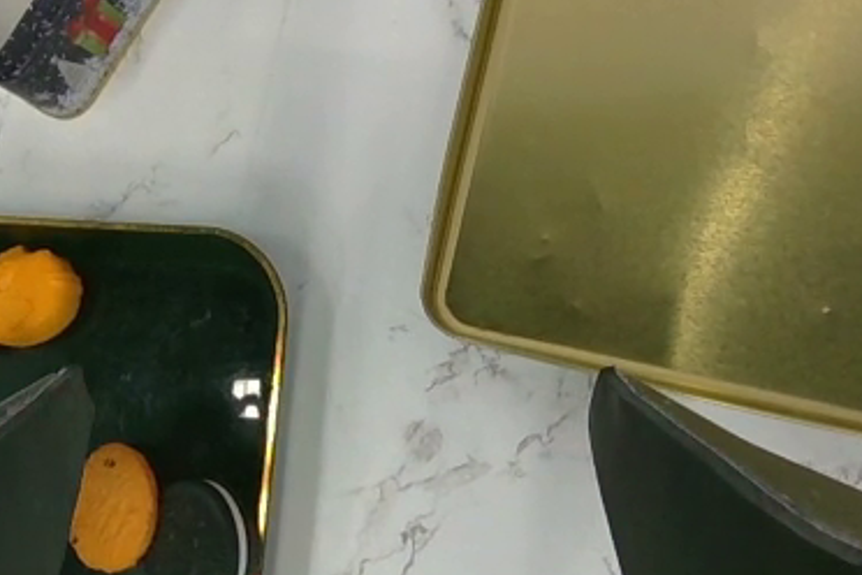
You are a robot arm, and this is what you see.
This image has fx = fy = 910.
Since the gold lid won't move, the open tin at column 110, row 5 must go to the right in the image to meet it.
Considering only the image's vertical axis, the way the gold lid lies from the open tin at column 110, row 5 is down.
